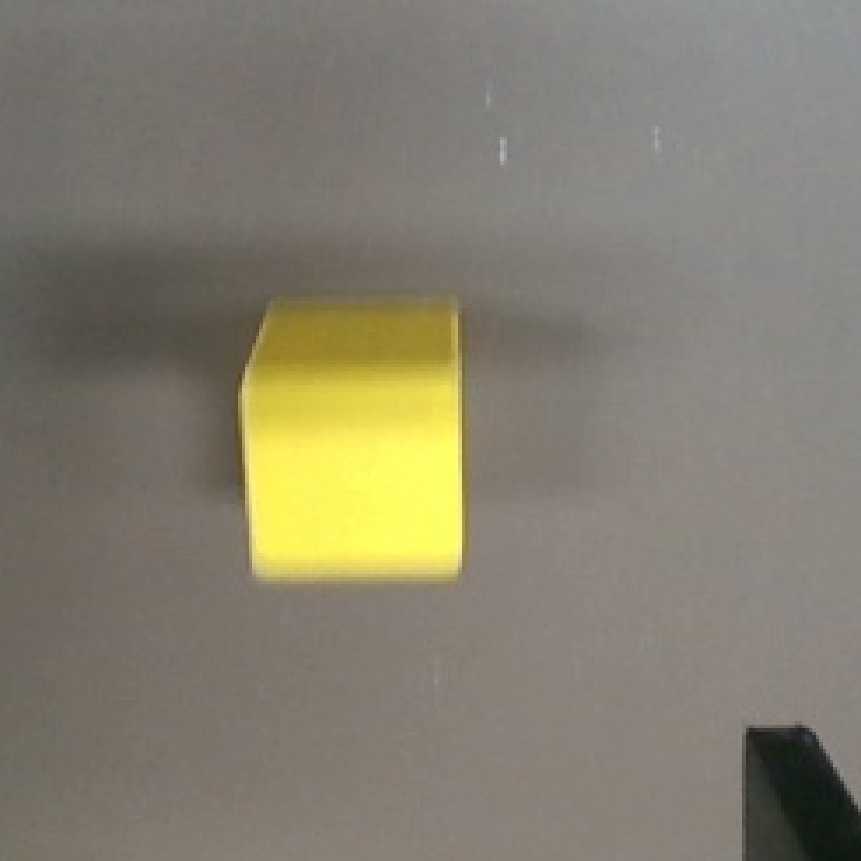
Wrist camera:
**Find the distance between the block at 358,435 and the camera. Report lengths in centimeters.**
30.0 centimeters

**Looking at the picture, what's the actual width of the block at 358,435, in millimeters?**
50 millimeters

